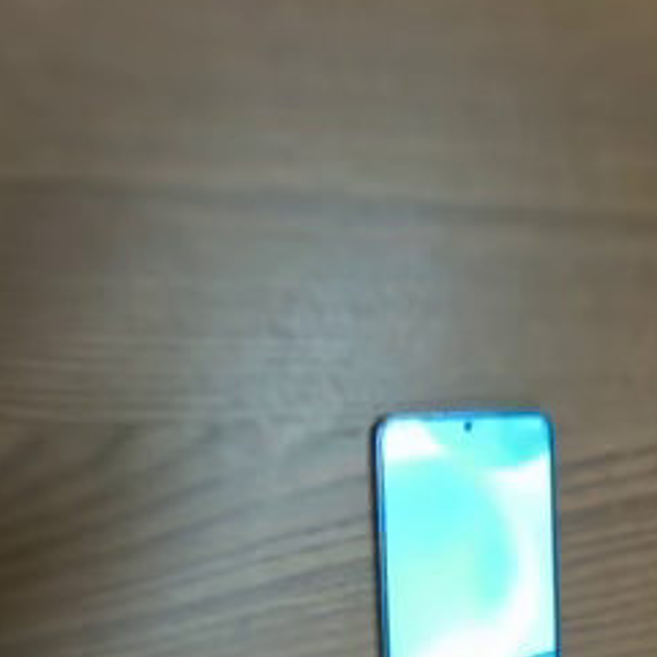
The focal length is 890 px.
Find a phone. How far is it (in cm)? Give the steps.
Location: (464, 462)
Endpoints: (383, 609), (557, 603)
Size in the image = sqrt((557 - 383)^2 + (609 - 603)^2) = 174 px
Physical size: about 7.5 cm
Distance from the camera = focal length * physical size / size in the image = 890 * 7.5 / 174 = 38.4 cm
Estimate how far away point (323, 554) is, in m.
0.35
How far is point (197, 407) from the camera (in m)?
0.33
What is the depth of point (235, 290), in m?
0.34
